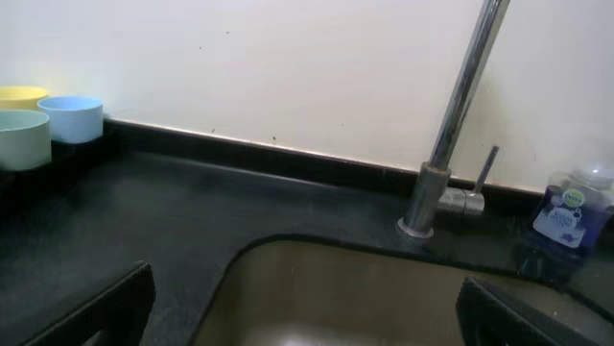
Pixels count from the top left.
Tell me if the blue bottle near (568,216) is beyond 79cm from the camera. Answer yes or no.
no
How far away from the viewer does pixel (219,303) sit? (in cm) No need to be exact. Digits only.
29
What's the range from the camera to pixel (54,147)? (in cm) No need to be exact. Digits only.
43
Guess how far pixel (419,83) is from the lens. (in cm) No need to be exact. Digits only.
44
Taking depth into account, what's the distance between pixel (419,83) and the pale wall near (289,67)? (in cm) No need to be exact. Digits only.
19
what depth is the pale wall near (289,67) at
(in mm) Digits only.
454
